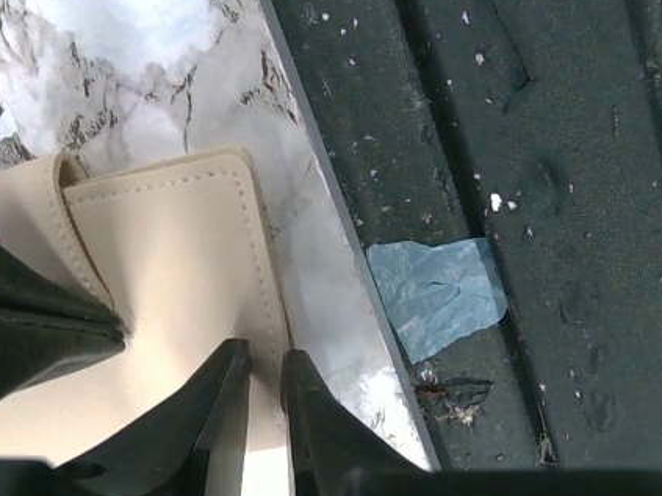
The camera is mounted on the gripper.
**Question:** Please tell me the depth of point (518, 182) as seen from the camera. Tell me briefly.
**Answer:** Looks like 14.5 cm.

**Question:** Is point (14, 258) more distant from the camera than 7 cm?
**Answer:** yes

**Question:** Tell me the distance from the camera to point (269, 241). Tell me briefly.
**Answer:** Roughly 14.8 cm from the viewpoint.

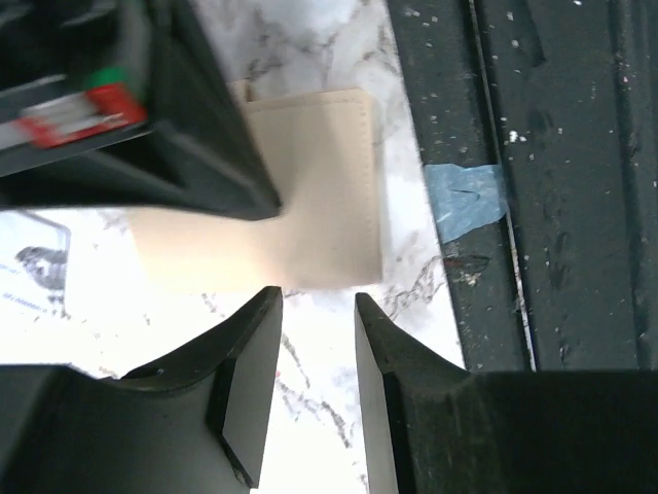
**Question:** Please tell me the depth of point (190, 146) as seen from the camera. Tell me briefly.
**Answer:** Looks like 9.2 cm.

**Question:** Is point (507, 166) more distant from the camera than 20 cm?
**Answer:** no

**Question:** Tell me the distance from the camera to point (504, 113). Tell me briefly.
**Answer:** Roughly 15.0 cm from the viewpoint.

